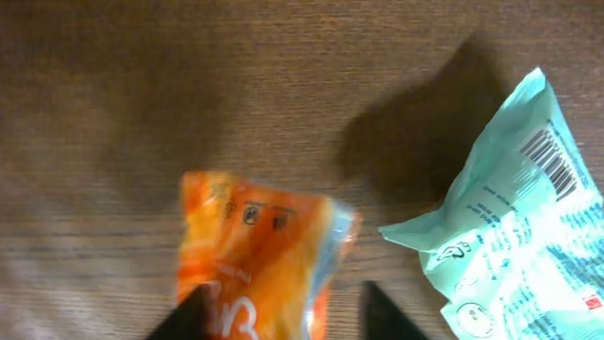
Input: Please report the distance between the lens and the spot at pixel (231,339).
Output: around 0.080 meters
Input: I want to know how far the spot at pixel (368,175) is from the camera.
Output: around 0.165 meters
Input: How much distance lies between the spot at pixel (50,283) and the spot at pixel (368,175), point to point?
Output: around 0.163 meters
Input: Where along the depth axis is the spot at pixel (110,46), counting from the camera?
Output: around 0.160 meters
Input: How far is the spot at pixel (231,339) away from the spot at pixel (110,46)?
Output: around 0.138 meters
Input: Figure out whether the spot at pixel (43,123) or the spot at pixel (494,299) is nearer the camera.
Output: the spot at pixel (494,299)
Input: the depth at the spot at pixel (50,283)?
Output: around 0.181 meters
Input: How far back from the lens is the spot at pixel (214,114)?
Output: around 0.163 meters
